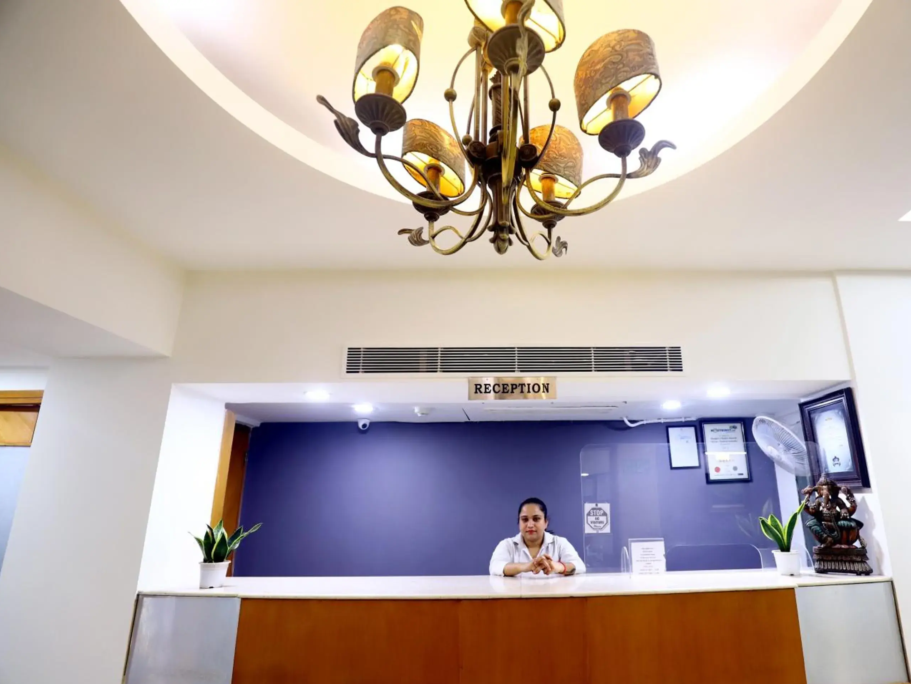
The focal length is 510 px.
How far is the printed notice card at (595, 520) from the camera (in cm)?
302.7
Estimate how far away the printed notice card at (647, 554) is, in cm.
287.7
